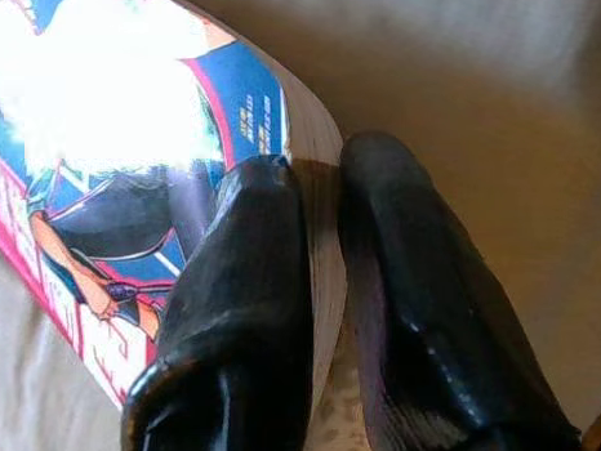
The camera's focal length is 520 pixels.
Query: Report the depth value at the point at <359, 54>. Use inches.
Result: 4.9 in.
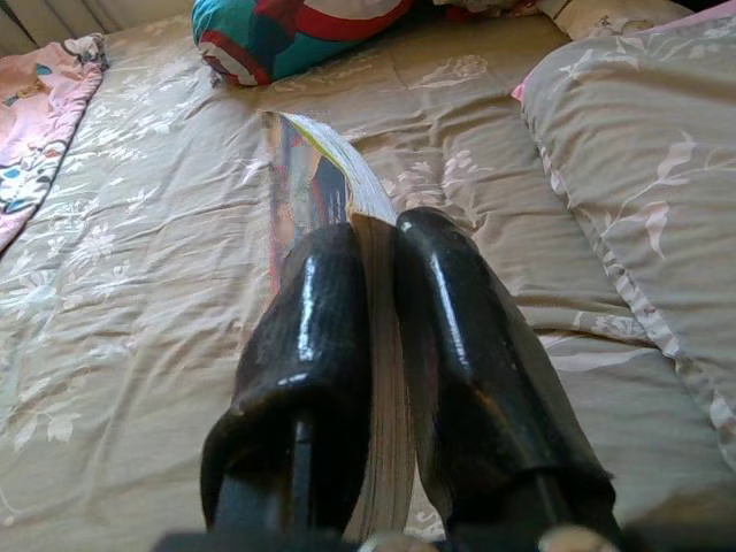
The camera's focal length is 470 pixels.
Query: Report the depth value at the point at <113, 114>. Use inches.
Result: 37.4 in.
